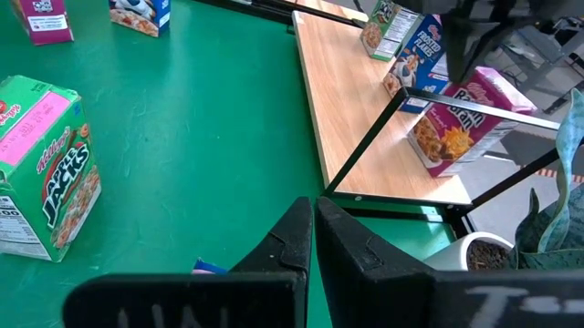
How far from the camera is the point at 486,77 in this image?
31.4 centimetres

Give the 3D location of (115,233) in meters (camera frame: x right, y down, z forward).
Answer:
(-0.154, 0.062, 0.261)

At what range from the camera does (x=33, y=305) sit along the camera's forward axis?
215mm

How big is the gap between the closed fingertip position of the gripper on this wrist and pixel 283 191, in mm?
238

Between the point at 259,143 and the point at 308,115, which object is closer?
the point at 259,143

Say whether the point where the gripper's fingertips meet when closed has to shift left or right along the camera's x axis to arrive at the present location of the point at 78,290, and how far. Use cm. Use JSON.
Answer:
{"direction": "left", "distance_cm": 3.5}

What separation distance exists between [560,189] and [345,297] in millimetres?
229

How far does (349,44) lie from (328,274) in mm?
522

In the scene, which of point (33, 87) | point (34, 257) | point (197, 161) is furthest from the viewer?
point (197, 161)

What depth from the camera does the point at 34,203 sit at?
0.18 m

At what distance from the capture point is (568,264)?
0.20 metres

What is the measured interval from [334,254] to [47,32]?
46.3 cm

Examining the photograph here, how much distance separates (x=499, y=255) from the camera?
29.6cm

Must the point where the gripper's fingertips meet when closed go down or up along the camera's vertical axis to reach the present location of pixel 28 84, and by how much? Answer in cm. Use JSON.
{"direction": "up", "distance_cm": 6.7}

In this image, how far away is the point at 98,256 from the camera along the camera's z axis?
247 mm

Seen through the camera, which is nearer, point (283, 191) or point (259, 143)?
point (283, 191)

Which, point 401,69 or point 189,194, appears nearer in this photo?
point 189,194

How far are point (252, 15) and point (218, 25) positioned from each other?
0.09 metres

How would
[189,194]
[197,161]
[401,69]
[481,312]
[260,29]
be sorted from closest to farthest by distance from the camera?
[481,312] → [189,194] → [197,161] → [401,69] → [260,29]

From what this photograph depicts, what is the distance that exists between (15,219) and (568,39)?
356.7cm

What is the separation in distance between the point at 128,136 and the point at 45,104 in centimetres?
15.3

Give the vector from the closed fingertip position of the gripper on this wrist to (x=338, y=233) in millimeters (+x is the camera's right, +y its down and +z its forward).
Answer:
(2, -1, -33)

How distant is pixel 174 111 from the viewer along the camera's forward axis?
37.0 cm

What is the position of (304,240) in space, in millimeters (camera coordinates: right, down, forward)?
(3, 19, 73)

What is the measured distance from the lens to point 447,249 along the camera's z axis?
30.5 cm

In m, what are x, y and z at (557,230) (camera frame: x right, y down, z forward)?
(0.191, 0.048, 0.211)

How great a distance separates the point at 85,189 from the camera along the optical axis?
244 millimetres
